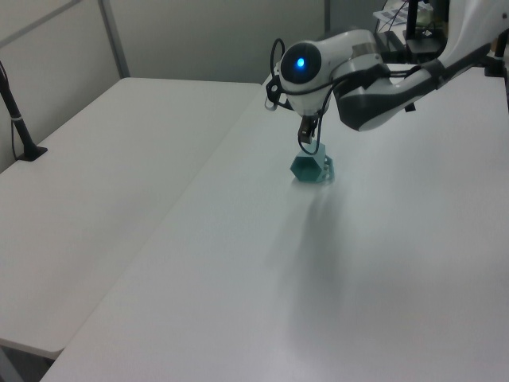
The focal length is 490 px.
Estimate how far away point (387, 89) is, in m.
0.808
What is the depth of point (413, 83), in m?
0.798
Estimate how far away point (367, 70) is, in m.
0.813
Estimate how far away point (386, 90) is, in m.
0.807
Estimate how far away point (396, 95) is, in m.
0.805
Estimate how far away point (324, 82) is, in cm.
83.7
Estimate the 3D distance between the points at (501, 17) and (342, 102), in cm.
27.2
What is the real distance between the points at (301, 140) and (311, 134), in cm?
2.6
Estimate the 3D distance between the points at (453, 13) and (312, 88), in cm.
25.2
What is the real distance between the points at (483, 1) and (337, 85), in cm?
25.3
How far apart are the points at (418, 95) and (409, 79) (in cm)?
2.9
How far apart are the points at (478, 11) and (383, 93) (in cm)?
18.4
